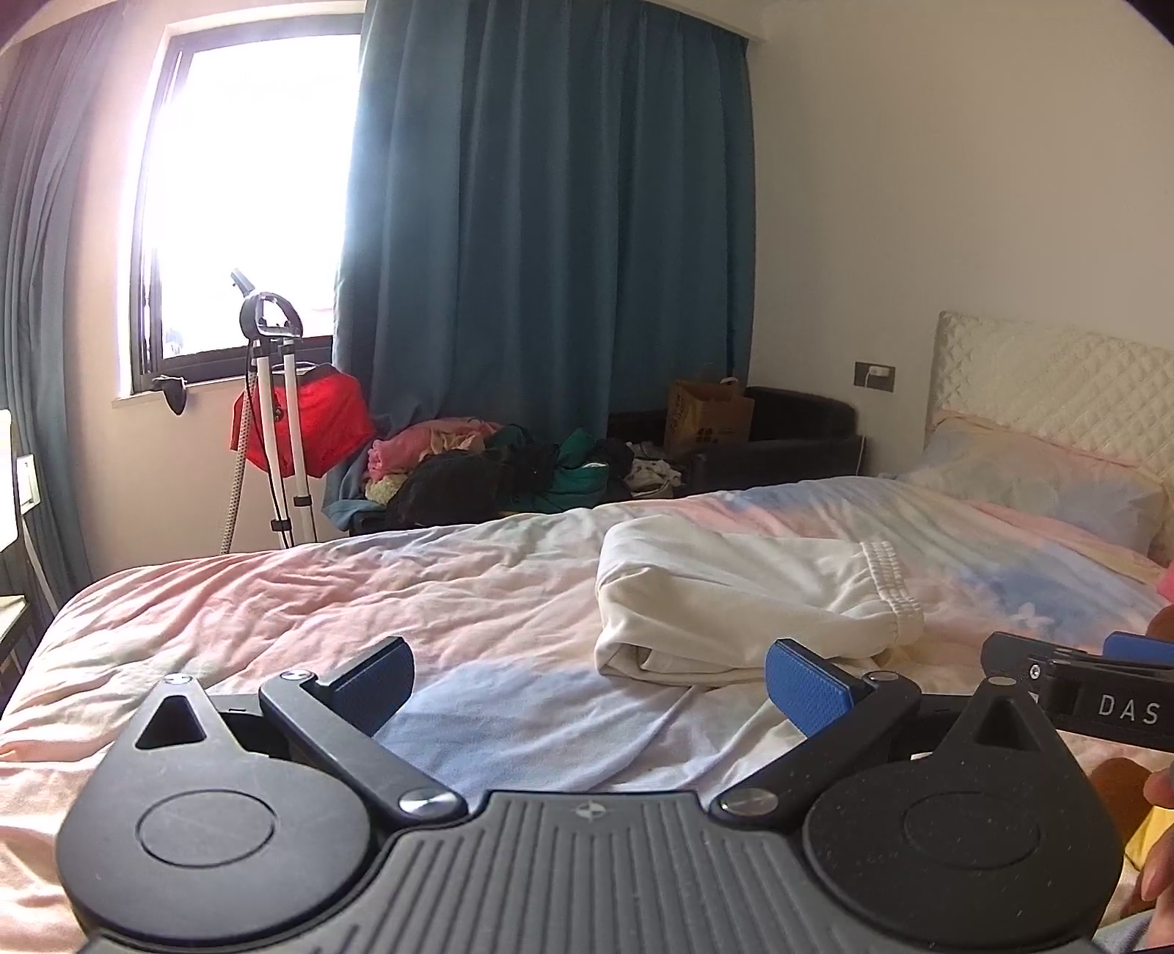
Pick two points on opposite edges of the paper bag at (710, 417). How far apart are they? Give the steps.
Physical span ≈ 31.4 cm
Edges: (666, 420), (752, 415)
Span in the image = √((752 − 666)² + (420 − 415)²) = 86 px
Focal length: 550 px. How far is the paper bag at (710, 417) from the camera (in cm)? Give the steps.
Depth = focal length × physical span / span in the image = 550 × 31.4 / 86 = 200.8 cm
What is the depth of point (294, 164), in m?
1.413
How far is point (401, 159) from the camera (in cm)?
140.6
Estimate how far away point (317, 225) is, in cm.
152.6
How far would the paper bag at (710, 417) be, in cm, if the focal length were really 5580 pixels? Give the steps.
Depth = focal length × physical span / span in the image = 5580 × 31.4 / 86 = 2037.3 cm
